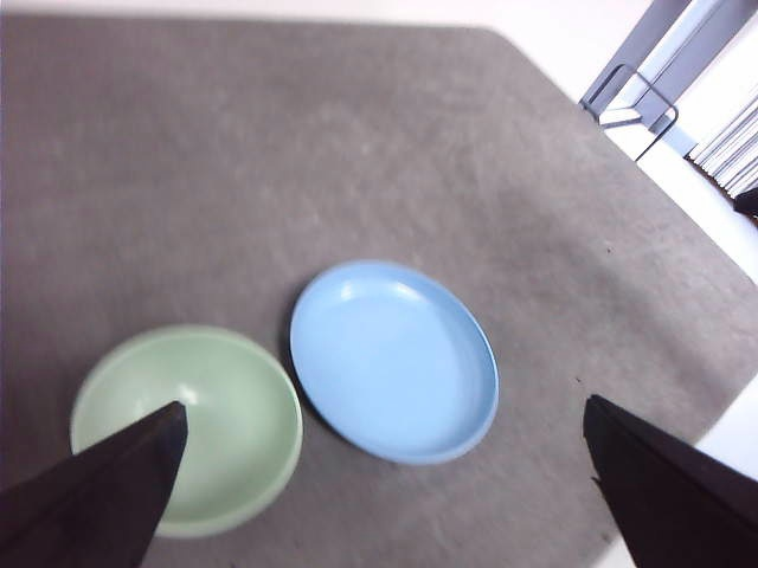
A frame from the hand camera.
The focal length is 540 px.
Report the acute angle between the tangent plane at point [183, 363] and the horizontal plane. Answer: about 62 deg
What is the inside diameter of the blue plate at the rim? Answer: about 18.4 centimeters
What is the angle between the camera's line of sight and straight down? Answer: about 44 deg
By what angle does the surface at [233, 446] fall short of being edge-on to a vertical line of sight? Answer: about 68 deg
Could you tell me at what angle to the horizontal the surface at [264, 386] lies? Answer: about 62 deg
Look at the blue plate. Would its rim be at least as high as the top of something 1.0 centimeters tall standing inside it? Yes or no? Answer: yes
